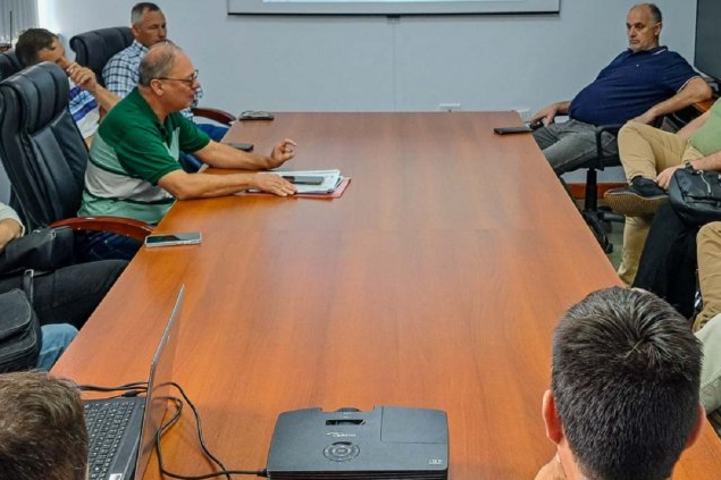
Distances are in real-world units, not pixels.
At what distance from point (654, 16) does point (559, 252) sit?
3385 millimetres

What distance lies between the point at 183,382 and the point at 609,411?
1.11 meters

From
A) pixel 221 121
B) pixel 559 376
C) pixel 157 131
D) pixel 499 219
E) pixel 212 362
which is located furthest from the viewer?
pixel 221 121

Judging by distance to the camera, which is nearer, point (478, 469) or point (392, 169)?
point (478, 469)

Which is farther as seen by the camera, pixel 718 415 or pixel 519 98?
pixel 519 98

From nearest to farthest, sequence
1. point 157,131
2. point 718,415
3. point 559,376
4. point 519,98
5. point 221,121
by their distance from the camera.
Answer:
point 559,376
point 718,415
point 157,131
point 221,121
point 519,98

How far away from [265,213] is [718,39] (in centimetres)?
339

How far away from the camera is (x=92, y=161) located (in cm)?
412

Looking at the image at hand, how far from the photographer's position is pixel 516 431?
2.00m

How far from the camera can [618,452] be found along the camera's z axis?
4.31 feet

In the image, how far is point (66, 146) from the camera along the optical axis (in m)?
4.29

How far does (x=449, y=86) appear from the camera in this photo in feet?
23.3

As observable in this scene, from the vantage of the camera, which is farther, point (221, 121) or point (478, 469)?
point (221, 121)

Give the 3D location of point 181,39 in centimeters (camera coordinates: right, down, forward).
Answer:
(-107, -120, 711)

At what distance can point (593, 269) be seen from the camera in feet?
9.49

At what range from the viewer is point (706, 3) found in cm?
619

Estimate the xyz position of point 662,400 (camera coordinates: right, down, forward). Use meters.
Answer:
(0.35, 0.18, 1.32)

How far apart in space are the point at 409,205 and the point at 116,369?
1475mm

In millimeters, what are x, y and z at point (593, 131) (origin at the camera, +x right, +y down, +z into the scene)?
(1159, -543, 5790)

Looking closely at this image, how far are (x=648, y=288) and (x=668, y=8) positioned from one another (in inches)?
126

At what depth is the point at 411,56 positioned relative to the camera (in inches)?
278

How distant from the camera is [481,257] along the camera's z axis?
3039 millimetres

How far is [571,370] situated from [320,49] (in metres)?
5.90
